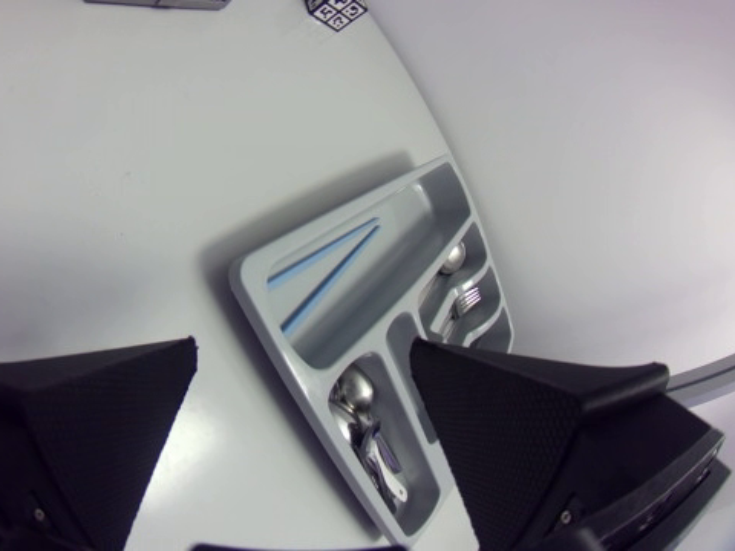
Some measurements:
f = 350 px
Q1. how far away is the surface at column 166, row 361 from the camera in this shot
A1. 76 mm

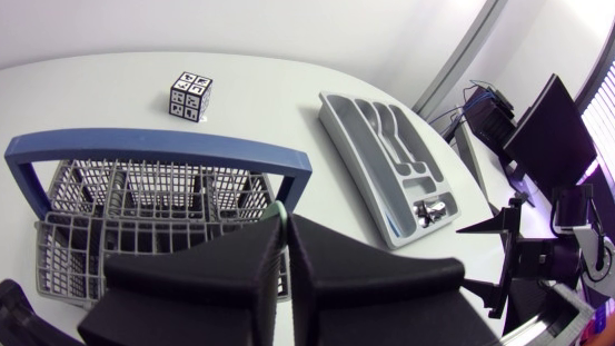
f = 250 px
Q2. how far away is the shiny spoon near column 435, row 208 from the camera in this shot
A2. 537 mm

